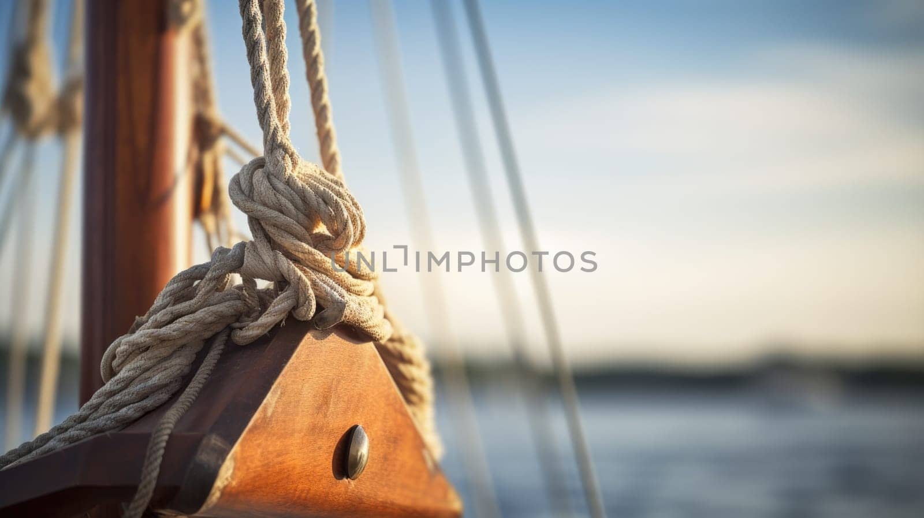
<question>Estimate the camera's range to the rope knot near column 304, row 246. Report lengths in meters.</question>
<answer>0.894 m</answer>
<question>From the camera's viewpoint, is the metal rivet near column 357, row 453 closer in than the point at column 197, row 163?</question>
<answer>yes</answer>
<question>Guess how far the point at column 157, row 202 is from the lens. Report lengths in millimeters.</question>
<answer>1216 mm</answer>
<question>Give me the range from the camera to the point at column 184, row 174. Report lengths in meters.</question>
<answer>1.266 m</answer>
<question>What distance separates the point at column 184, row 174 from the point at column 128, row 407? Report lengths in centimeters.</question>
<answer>46.0 cm</answer>
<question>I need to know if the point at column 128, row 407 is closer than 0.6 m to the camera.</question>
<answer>no</answer>
